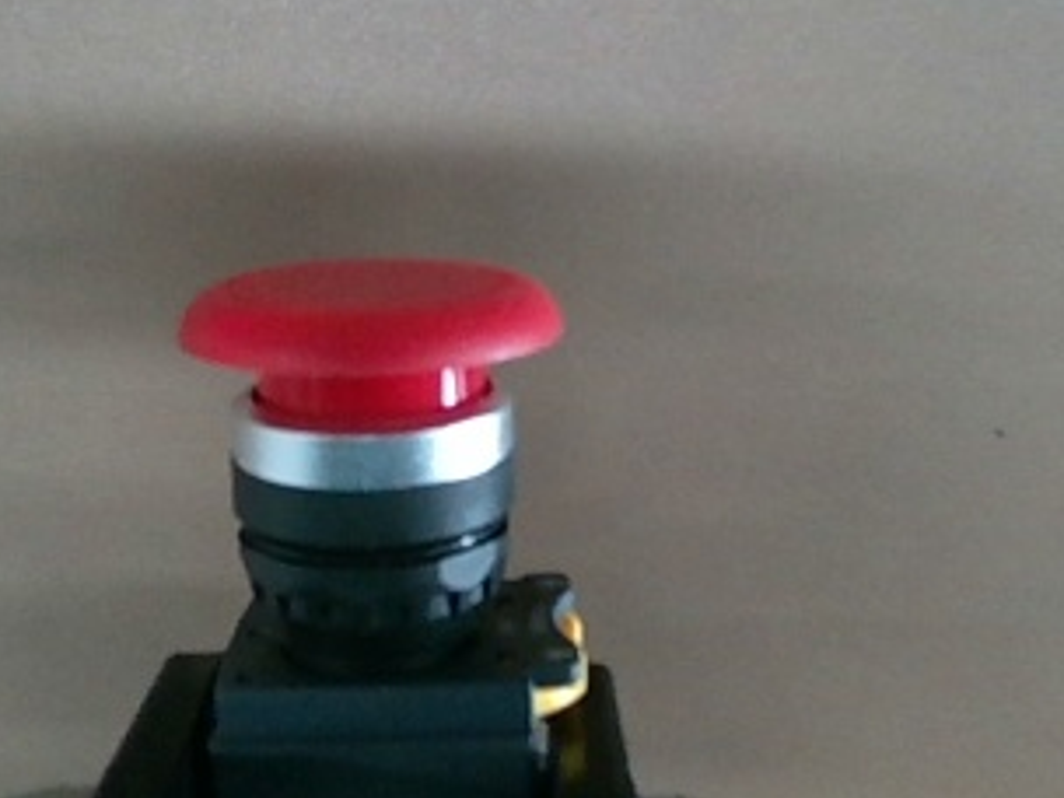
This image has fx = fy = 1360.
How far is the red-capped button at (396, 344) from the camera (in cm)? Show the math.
Real span ≈ 3.9 cm
Endpoints: (183, 344), (547, 344)
Span in pixels = 547 − 183 = 364 px
Distance = focal length × real span / span in pixels = 1360 × 3.9 / 364 = 14.6 cm
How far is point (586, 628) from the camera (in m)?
0.22
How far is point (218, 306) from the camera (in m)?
0.14
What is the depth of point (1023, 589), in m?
0.22
